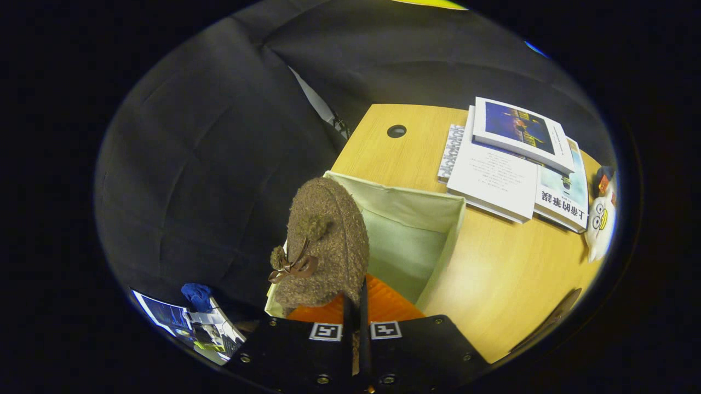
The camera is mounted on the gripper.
I need to know which is nearer the camera, the open pale-green fabric storage box at <438, 216> or the point at <385, 274>. Answer: open pale-green fabric storage box at <438, 216>
If I'm looking through this camera, how far away is the point at <423, 279> in millimetres? Roughly is fine. Just the number. Answer: 289
Is the point at <464, 261> nearer the camera than the point at <332, 157>, or is it the reverse? Answer: point at <464, 261>
Would the point at <475, 186> be farther from the viewpoint than the point at <477, 92>? Return a boolean. Answer: false
From where this photo was taken, how far away is the point at <384, 250> in millimetres? Roughly is fine. Just the number. Answer: 349
